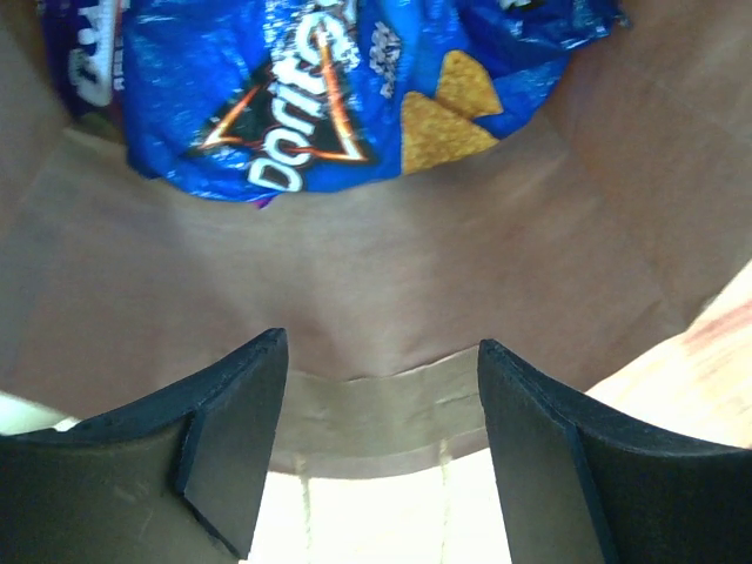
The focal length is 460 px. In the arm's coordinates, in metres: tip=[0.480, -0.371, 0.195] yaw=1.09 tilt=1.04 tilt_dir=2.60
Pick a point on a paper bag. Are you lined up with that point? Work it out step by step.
Paper bag: pixel (354, 295)
Where the gripper would land if it went straight down: (363, 349)
Gap right in the image: about -0.005 m
Gap up in the image: about 0.031 m
Image right, in the arm's axes = (cos(yaw), sin(yaw)) = (cos(1.09), sin(1.09)) = (0.462, 0.887)
Image up, in the arm's axes = (-sin(yaw), cos(yaw)) = (-0.887, 0.462)
Move = gap right * image right + gap up * image up = -0.005 * (0.462, 0.887) + 0.031 * (-0.887, 0.462) = (-0.030, 0.010) m
Goal = tip + move = (0.480, -0.371) + (-0.030, 0.010) = (0.450, -0.361) m
Length of the move = sqrt((-0.030)^2 + 0.010^2) = 0.032 m
Lined up (within 0.02 m)? 0.032 >= 0.02, so no
